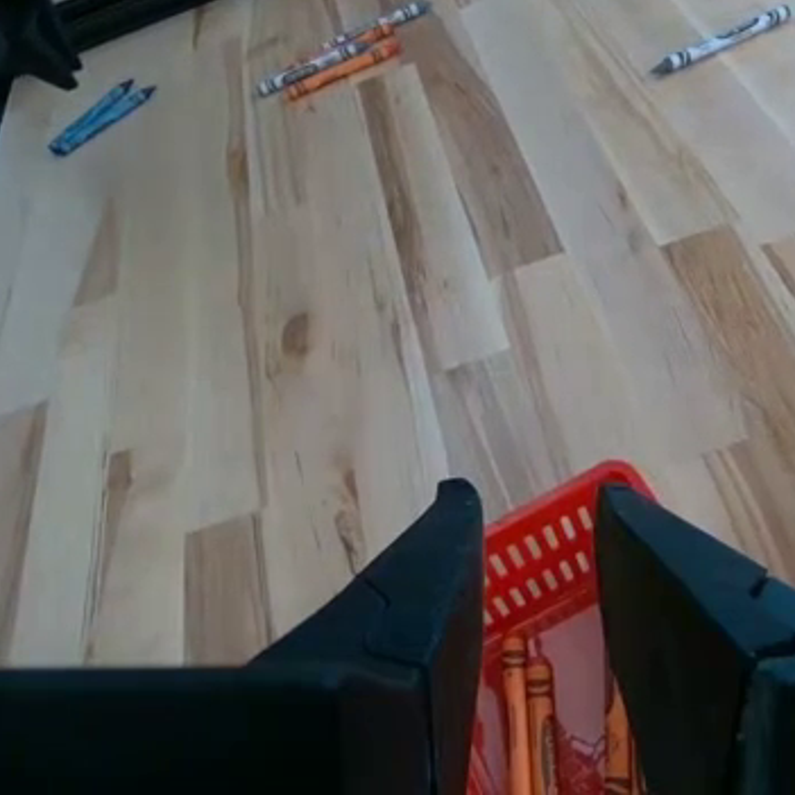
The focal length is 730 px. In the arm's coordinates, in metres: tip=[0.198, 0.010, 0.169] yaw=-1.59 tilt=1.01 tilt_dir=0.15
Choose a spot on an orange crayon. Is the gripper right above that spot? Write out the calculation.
Orange crayon: at (517, 712)
Spot straight below the gripper: (649, 739)
Error right in the image ≈ -0.044 m
Error up in the image ≈ 0.009 m
Image right, in the arm's axes = (cos(yaw), sin(yaw)) = (cos(-1.59), sin(-1.59)) = (-0.019, -1.000)
Image up, in the arm's axes = (-sin(yaw), cos(yaw)) = (1.000, -0.019)
Move = error right × image right + error up × image up = -0.044 × (-0.019, -1.000) + 0.009 × (1.000, -0.019) = (0.010, 0.044) m
Goal = tip + move = (0.198, 0.010) + (0.010, 0.044) = (0.208, 0.054) m
Length of the move = √(0.010² + 0.044²) = 0.045 m
Lined up (within 0.02 m)? 0.045 ≥ 0.02, so no
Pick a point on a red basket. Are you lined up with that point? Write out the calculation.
Red basket: at (542, 605)
Spot straight below the gripper: (649, 739)
Error right in the image ≈ -0.033 m
Error up in the image ≈ 0.046 m
Image right, in the arm's axes = (cos(yaw), sin(yaw)) = (cos(-1.59), sin(-1.59)) = (-0.019, -1.000)
Image up, in the arm's axes = (-sin(yaw), cos(yaw)) = (1.000, -0.019)
Move = error right × image right + error up × image up = -0.033 × (-0.019, -1.000) + 0.046 × (1.000, -0.019) = (0.047, 0.032) m
Goal = tip + move = (0.198, 0.010) + (0.047, 0.032) = (0.245, 0.042) m
Length of the move = √(0.047² + 0.032²) = 0.057 m
Lined up (within 0.02 m)? 0.057 ≥ 0.02, so no
